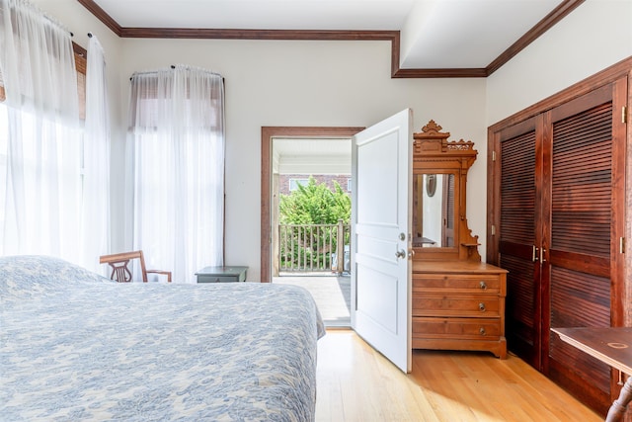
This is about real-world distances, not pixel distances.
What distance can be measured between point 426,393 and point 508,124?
2.25m

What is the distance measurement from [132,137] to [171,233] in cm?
98

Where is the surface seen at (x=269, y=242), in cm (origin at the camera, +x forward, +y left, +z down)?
(321, 46, 31)

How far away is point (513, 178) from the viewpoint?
2.80 meters

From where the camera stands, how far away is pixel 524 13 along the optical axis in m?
2.26

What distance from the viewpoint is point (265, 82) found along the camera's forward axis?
3188mm

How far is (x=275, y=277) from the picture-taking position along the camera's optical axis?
581 centimetres

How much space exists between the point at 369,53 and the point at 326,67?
437 millimetres

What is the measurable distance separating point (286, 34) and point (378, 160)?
151 cm

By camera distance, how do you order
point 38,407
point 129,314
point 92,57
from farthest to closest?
point 92,57 > point 129,314 > point 38,407

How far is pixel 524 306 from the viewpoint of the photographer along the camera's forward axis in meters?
2.65

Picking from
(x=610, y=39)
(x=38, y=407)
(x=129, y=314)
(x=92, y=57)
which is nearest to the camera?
(x=38, y=407)

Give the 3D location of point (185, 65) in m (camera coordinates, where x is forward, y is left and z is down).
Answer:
(3.07, 1.22, -1.35)

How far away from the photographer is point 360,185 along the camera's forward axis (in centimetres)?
312

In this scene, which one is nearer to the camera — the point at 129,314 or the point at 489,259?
the point at 129,314

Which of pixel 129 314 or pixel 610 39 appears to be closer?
pixel 129 314

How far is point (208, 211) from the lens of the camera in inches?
122

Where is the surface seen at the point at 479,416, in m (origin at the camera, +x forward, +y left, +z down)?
(1.94, -0.96, 1.21)

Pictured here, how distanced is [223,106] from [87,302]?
85.1 inches

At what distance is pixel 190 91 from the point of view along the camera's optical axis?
3.06 m

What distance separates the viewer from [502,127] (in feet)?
9.57

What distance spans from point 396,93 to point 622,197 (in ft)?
6.45

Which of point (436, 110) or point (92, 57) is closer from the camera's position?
point (92, 57)
